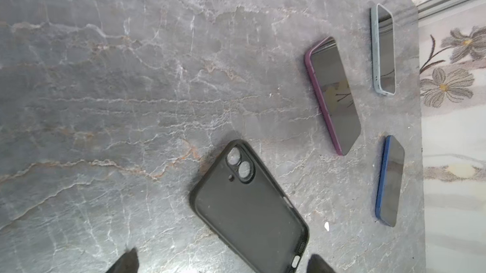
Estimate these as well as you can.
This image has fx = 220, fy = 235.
Query: Suppose the blue-edged phone seen at <388, 195> gets flicked horizontally so it crosses the whole picture before leaving. Does it go left or right?
Result: left
Query: Is the purple-edged phone seen at <323, 60> farther from the left or right edge of the photo?
Result: left
Query: Which side of the image centre has room free of the blue-edged phone seen at <388, 195>, left or right?
Result: left
